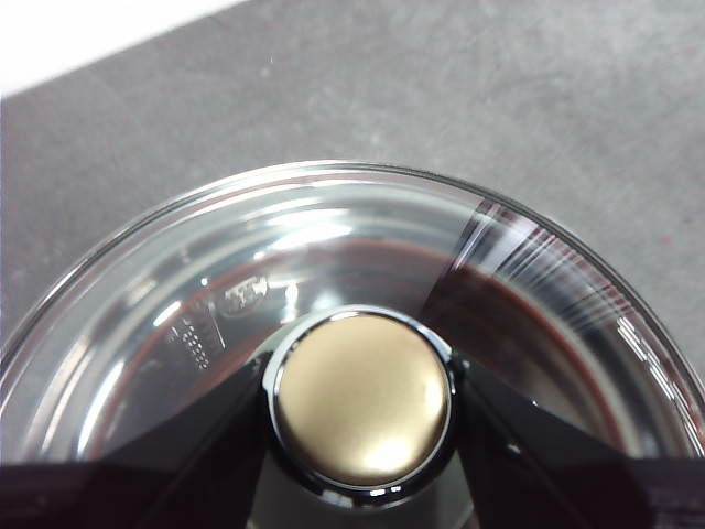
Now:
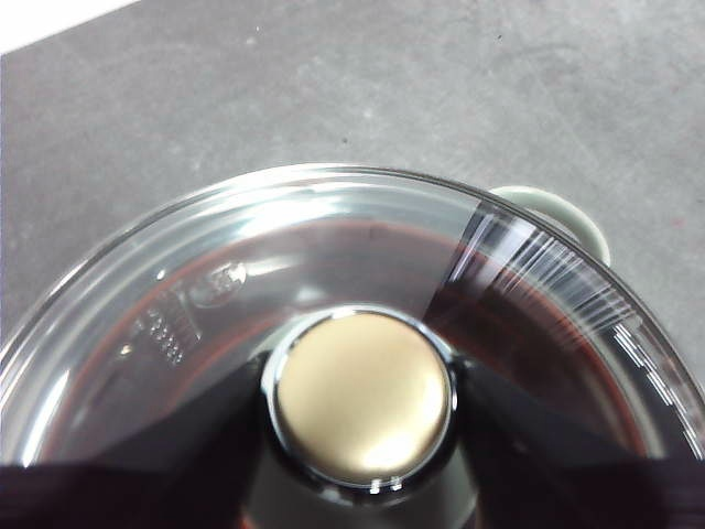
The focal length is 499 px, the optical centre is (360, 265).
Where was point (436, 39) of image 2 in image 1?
[439, 69]
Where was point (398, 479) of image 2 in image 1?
moved
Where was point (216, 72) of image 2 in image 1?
[233, 101]
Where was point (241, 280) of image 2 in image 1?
[263, 292]
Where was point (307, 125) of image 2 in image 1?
[318, 150]
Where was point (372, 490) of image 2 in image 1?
moved
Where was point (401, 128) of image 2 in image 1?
[406, 152]
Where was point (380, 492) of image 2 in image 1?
moved
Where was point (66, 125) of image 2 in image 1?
[95, 150]
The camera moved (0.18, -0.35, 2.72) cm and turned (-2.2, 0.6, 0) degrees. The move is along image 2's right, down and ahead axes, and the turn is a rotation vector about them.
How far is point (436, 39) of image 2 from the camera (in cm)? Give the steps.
In image 1: (439, 69)
Lens distortion: small
Without the rotation = (439, 69) rotated by (2.2, -0.6, 0) degrees = (435, 47)
Shift in y = 47 − 39 = 8 px, too small to triangulate
Depth by eye ≈ 52.0 cm
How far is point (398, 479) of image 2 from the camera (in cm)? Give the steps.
In image 1: it moved, so can't triangulate
Depth by eye ≈ 9.8 cm
